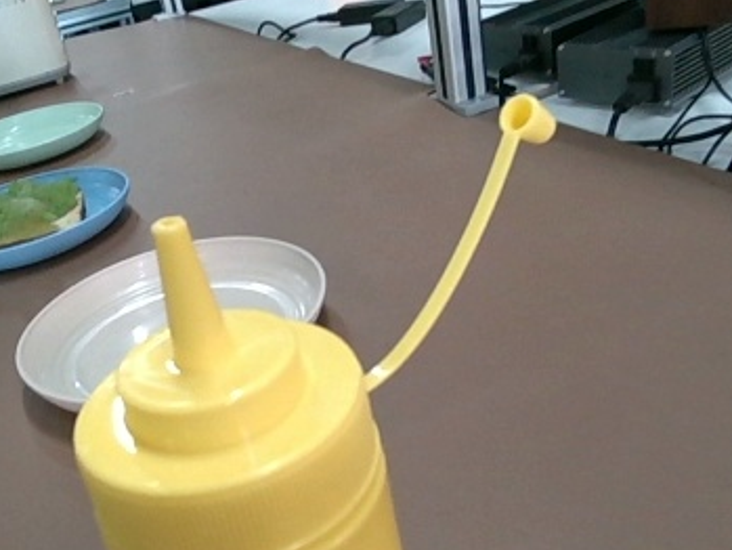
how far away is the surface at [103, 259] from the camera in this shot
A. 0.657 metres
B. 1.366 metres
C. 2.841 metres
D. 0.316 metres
A. 0.657 metres
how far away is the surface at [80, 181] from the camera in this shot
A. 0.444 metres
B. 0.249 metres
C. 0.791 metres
C. 0.791 metres
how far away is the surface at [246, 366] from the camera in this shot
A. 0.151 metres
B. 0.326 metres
A. 0.151 metres
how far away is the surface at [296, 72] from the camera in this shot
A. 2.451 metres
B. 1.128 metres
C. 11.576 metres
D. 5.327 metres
B. 1.128 metres
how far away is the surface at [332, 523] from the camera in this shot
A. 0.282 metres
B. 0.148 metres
B. 0.148 metres
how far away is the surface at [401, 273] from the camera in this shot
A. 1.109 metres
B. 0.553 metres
B. 0.553 metres
